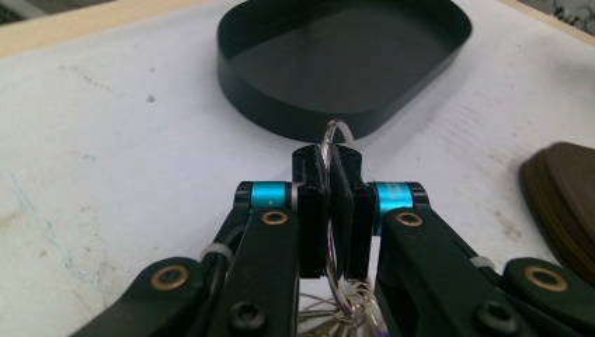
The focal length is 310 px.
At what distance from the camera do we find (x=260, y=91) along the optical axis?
193mm

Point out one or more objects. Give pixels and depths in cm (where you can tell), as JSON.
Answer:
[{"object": "black oval tray", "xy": [281, 117], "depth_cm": 20.1}, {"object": "thin wire key ring", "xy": [327, 138]}]

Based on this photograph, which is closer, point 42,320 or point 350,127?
point 42,320

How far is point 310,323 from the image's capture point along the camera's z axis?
5.23 inches

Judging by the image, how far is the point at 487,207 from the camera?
0.210 m

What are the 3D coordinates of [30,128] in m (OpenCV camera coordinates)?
(-0.162, -0.024, 0.183)

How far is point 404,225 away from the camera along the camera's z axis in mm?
72

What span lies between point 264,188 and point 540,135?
0.295 meters

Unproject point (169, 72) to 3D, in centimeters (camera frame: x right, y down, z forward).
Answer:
(-9.9, -7.4, 23.4)

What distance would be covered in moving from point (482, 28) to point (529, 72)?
9.1 cm

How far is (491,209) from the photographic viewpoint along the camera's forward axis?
20.9 centimetres

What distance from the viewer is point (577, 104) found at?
31.8cm

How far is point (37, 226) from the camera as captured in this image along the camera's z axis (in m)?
0.150

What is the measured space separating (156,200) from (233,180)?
1.75 inches

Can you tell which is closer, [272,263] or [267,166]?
[272,263]

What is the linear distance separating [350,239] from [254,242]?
29 mm

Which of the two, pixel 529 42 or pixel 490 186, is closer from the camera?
pixel 490 186

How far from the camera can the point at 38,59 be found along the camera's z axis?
0.714 feet
